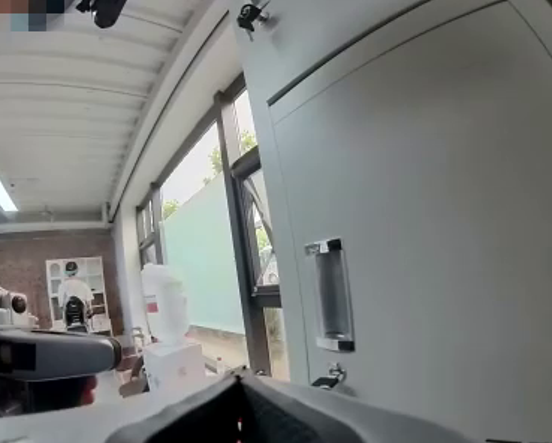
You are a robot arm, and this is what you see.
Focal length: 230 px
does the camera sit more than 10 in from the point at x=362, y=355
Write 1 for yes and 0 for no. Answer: 0
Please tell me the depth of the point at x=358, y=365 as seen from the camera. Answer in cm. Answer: 18.2
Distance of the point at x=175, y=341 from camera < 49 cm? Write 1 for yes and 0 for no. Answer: 0
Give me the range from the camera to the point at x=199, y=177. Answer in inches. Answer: 81.4
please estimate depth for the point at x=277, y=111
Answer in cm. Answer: 27.3
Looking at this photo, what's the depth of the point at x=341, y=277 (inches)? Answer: 8.1
